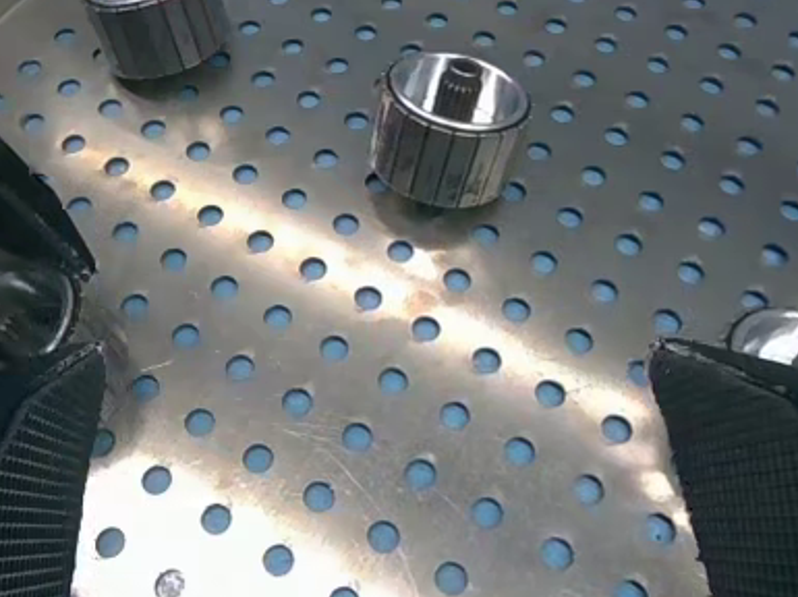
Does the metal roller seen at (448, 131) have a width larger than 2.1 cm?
yes

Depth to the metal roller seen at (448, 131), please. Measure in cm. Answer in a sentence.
Relative to the camera, the metal roller seen at (448, 131) sits at a depth of 18.7 cm.

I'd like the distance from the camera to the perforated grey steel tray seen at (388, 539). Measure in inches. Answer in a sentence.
The distance from the camera to the perforated grey steel tray seen at (388, 539) is 6.6 in.

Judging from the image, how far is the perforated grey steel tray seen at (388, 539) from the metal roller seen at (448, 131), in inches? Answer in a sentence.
A string stretched from the perforated grey steel tray seen at (388, 539) to the metal roller seen at (448, 131) would measure 3.6 in.

